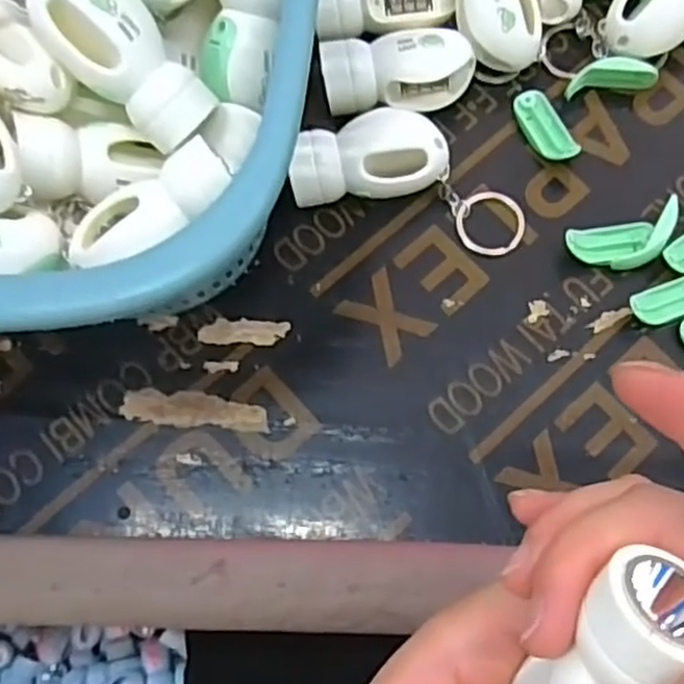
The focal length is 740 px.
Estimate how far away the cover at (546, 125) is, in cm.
33.3
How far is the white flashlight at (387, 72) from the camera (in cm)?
32.6
